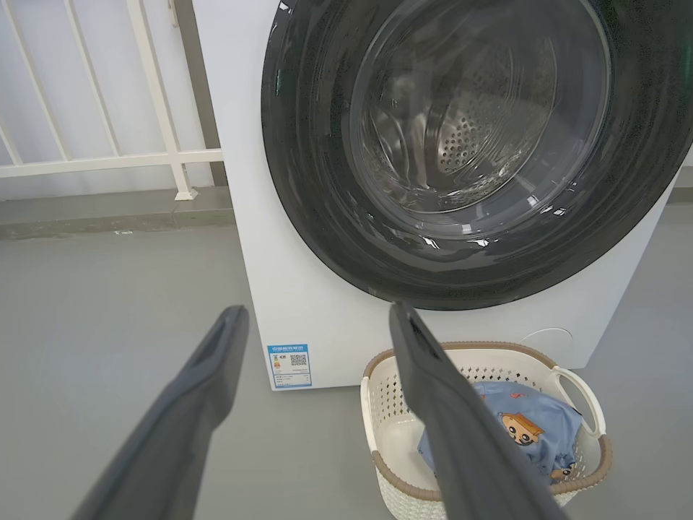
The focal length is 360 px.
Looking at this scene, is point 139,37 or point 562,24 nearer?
point 562,24

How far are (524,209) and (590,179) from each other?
8.2 cm

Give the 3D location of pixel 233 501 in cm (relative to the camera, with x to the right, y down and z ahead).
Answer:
(-15.9, 34.1, 49.4)

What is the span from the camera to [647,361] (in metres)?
0.703

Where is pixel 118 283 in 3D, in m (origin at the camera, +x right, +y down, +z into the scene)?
(-0.643, 0.068, 0.967)

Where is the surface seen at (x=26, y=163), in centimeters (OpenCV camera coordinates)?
(-113.3, -34.1, 116.8)

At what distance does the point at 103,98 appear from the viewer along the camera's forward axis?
110.1cm

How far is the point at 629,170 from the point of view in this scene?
419 mm

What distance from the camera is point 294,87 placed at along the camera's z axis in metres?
0.352

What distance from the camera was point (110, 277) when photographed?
994 mm

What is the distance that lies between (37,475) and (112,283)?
0.555 meters

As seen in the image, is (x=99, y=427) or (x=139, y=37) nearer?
(x=99, y=427)

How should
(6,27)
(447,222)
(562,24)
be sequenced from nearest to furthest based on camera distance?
(562,24)
(447,222)
(6,27)

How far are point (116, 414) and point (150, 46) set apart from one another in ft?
3.327

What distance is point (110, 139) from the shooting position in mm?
1151

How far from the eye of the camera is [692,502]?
0.483m

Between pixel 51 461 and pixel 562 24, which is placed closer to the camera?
pixel 562 24

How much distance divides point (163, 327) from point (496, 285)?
0.712m

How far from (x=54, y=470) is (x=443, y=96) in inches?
30.96

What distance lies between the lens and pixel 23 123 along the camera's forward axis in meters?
1.100

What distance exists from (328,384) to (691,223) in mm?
1391

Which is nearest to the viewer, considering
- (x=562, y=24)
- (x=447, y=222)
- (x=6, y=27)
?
(x=562, y=24)

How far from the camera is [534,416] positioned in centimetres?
46.5
